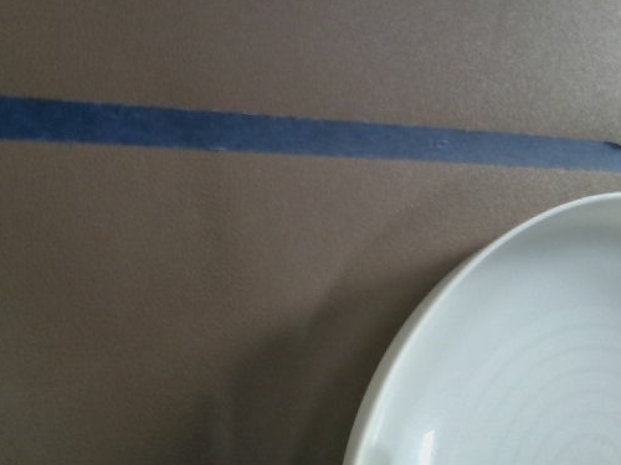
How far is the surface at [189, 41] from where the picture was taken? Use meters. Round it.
Roughly 0.14 meters.
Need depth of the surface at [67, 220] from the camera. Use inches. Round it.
About 5 inches from the camera.
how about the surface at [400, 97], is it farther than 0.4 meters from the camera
No
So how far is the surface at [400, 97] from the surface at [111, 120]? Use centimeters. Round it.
Just about 8 centimeters.
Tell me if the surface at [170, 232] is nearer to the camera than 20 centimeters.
Yes
